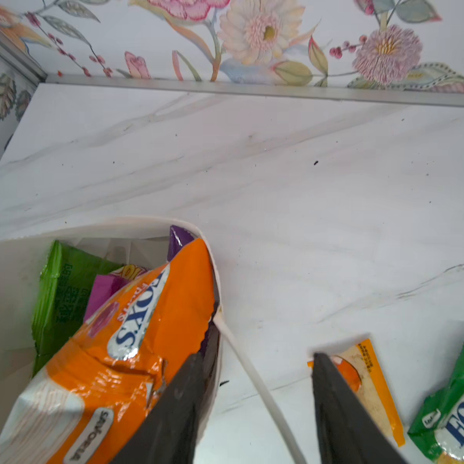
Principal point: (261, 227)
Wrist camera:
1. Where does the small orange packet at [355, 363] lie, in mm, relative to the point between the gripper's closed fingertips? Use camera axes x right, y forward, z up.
115, 198, -101
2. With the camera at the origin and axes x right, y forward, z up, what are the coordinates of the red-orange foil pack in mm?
-77, 114, -79
